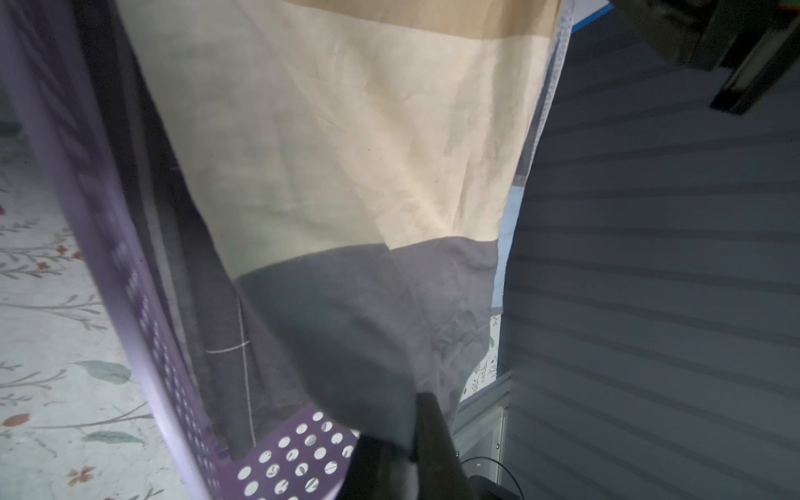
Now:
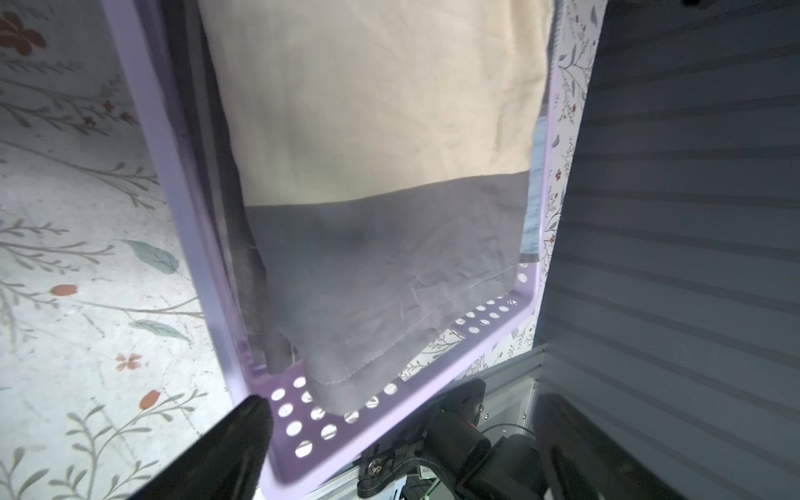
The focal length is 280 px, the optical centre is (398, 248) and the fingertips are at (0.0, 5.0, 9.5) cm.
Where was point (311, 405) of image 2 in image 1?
[276, 479]
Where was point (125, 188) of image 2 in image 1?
[77, 316]
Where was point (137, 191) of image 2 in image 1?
[89, 316]
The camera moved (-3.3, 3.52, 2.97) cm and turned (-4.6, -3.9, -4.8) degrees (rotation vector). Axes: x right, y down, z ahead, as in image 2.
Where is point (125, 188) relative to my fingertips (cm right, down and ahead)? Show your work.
Same point in image 1: (77, 316)
Lens distortion: small, but non-square pixels can throw off triangulation
Depth by eye ≈ 13.8 cm
Right of the camera ≈ -13.5 cm
Down from the camera ≈ -2.8 cm
Offset = (right, down, depth) - fingertips = (-13.5, -2.8, 13.8) - (0.0, 5.0, 9.5) = (-13.5, -7.8, 4.3) cm
If I closed now, would that point be between the fingertips? no
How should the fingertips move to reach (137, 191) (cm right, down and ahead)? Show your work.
Same point in image 1: (89, 316)
Lens distortion: small, but non-square pixels can throw off triangulation
Depth by eye ≈ 14.1 cm
Right of the camera ≈ -13.2 cm
Down from the camera ≈ -2.7 cm
Offset = (right, down, depth) - fingertips = (-13.2, -2.7, 14.1) - (0.0, 5.0, 9.5) = (-13.2, -7.7, 4.6) cm
If I closed now, would that point be between the fingertips? no
